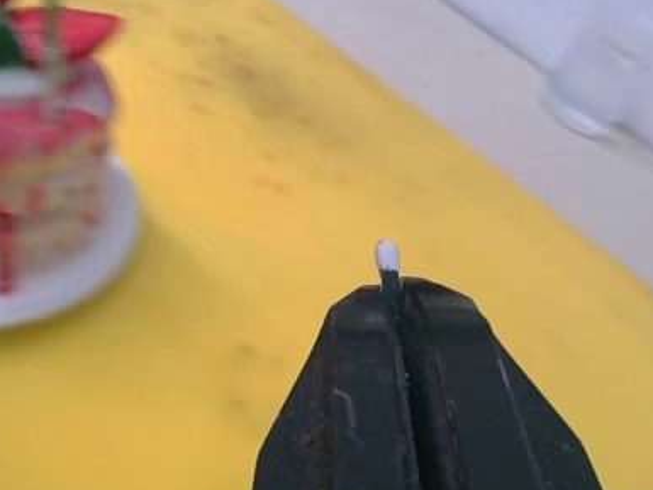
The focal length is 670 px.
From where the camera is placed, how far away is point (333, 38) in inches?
19.68

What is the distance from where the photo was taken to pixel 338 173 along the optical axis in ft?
1.155

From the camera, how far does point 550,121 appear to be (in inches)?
21.66

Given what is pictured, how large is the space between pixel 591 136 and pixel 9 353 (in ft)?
1.625

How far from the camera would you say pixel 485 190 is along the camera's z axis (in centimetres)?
40.3

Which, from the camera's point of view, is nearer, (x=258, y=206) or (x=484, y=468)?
(x=484, y=468)

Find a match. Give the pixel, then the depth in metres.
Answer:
(387, 256), 0.111 metres

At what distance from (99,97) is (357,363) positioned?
166 millimetres

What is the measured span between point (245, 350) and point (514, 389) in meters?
0.184

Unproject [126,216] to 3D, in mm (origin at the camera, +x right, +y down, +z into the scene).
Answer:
(-76, -11, 251)

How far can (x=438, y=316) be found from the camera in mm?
79

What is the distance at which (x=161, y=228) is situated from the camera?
27.3cm

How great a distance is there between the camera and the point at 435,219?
14.09 inches

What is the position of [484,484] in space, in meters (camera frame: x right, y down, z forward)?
(0.015, 0.022, 0.061)

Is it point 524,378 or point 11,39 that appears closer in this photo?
point 524,378

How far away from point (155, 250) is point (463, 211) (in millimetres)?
185

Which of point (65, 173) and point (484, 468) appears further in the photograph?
point (65, 173)

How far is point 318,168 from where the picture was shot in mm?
349
